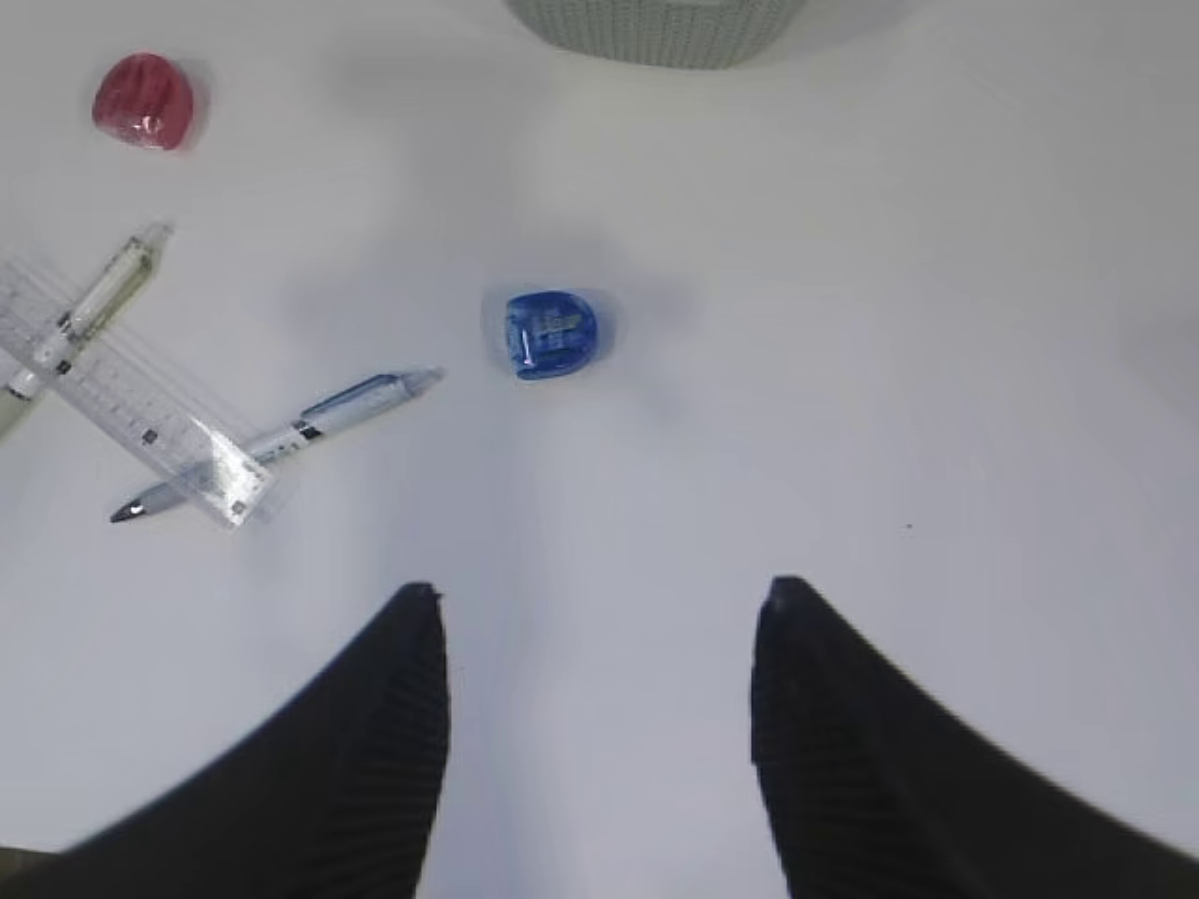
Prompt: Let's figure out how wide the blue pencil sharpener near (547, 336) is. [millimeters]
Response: The width across the blue pencil sharpener near (547, 336) works out to 43 mm.

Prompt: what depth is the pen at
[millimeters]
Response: The z-distance from the camera to the pen is 402 mm.

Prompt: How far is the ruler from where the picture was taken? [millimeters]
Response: The ruler lies at roughly 413 mm from the camera.

